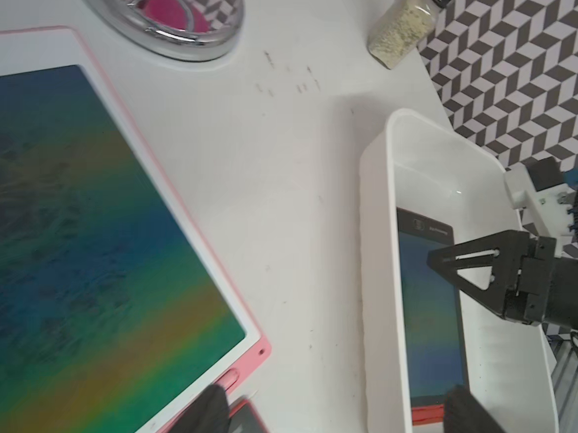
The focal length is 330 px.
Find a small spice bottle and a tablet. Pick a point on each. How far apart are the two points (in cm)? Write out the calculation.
Small spice bottle: at (409, 19), depth ~ 44.2 cm
Tablet: at (33, 314), depth ~ 19.8 cm
Difference across the image ~ 42.2 cm
Depth difference = 44.2 - 19.8 = 24.4 cm
Total distance = sqrt(difference across the image**2 + depth difference**2) = sqrt(42.2**2 + 24.4**2) = 48.7 cm
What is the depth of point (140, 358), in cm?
22.3
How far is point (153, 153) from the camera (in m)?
0.266
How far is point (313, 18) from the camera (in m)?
0.439
